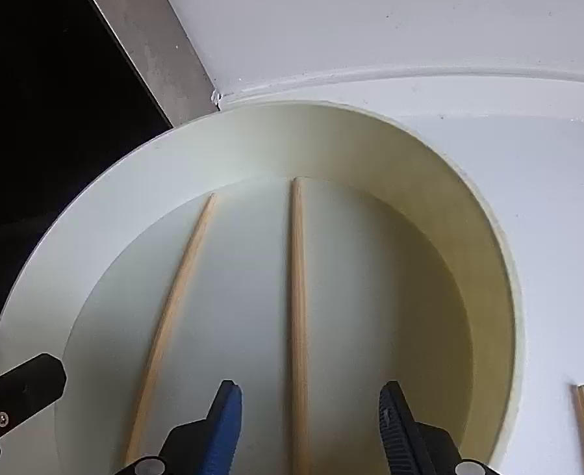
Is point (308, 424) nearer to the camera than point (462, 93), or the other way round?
point (308, 424)

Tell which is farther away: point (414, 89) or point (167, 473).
point (414, 89)

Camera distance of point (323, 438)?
about 164mm

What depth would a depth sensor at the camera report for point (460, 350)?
about 169mm

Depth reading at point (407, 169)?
about 198mm

